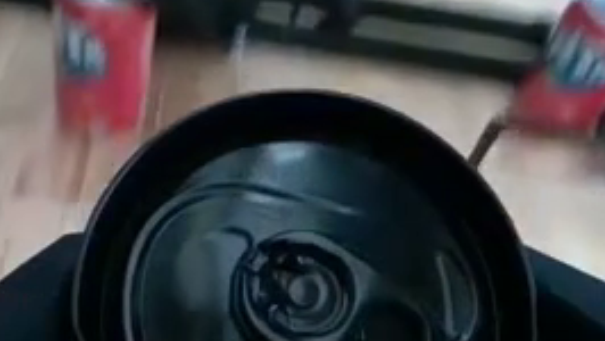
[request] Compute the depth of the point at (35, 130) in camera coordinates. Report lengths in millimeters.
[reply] about 505 mm
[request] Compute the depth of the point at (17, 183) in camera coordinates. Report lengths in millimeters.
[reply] about 475 mm
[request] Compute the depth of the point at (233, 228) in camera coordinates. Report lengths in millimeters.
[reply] about 90 mm
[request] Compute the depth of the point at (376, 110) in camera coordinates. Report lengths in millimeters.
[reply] about 95 mm
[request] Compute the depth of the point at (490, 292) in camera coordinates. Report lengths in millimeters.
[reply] about 89 mm
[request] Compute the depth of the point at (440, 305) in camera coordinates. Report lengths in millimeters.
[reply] about 88 mm
